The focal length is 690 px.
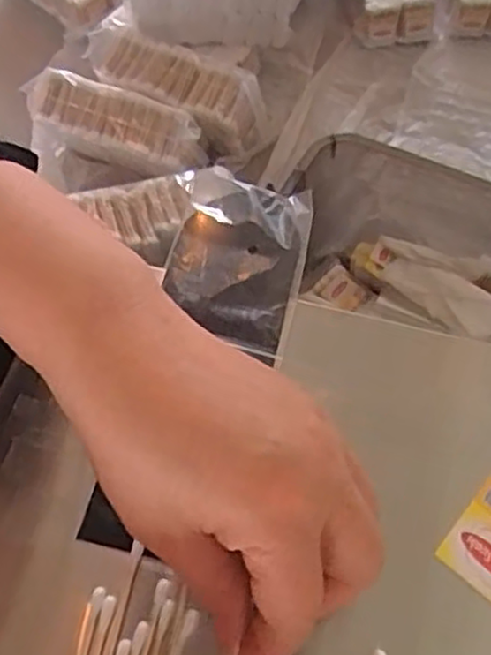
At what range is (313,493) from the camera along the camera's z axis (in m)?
0.222

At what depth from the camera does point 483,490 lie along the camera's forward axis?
289mm

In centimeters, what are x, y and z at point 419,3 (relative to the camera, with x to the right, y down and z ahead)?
(26.1, -48.5, 99.3)

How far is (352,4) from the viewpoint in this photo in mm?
1029

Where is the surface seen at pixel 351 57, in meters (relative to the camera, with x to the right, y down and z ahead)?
(0.162, -0.415, 1.028)

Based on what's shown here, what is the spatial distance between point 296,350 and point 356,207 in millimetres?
604

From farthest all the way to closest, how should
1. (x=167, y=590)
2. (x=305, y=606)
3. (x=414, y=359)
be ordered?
1. (x=414, y=359)
2. (x=167, y=590)
3. (x=305, y=606)

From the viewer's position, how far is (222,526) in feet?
0.717

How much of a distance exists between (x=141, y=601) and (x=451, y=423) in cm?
14.6

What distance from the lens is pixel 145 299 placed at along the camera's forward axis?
238mm

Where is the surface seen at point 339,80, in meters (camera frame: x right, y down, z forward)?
(0.140, -0.368, 0.999)

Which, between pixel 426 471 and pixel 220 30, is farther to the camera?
pixel 220 30

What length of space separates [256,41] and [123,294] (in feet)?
2.609

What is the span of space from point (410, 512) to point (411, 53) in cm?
90.2

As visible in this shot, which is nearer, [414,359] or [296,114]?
[414,359]

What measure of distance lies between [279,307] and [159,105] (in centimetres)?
58.6

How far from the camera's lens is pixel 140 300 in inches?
9.35

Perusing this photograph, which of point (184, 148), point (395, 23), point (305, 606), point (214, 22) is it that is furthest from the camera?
point (395, 23)

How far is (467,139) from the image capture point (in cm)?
93.2

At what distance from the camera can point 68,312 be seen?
9.02 inches

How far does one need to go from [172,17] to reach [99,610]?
2.651 ft

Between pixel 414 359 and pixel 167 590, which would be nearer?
pixel 167 590

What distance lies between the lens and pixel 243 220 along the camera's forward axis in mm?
342
